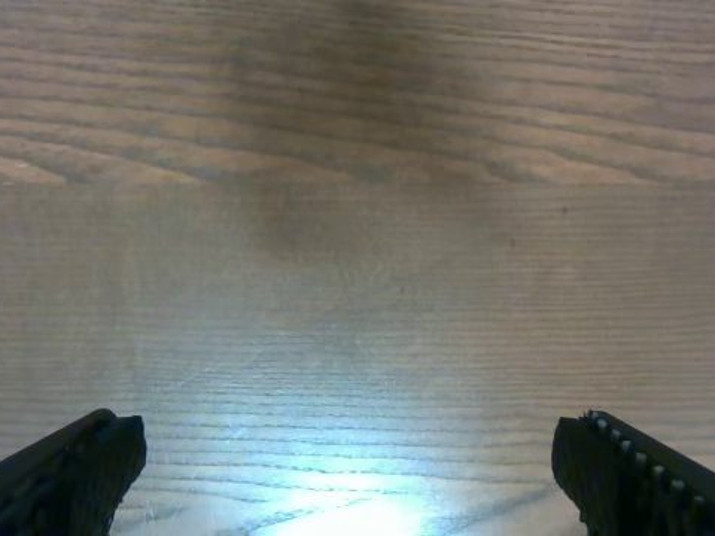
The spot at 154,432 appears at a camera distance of 265 millimetres.
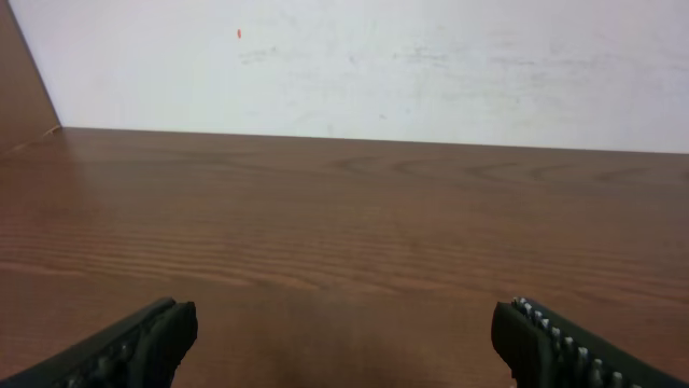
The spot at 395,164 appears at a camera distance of 540 millimetres.
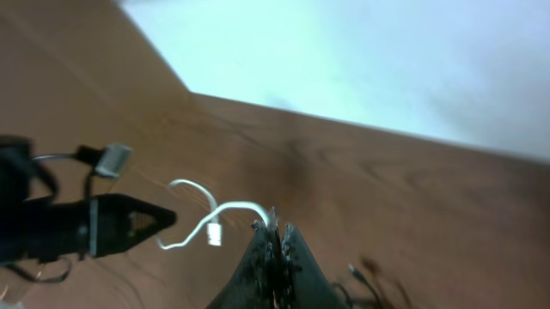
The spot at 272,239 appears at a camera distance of 81 millimetres.
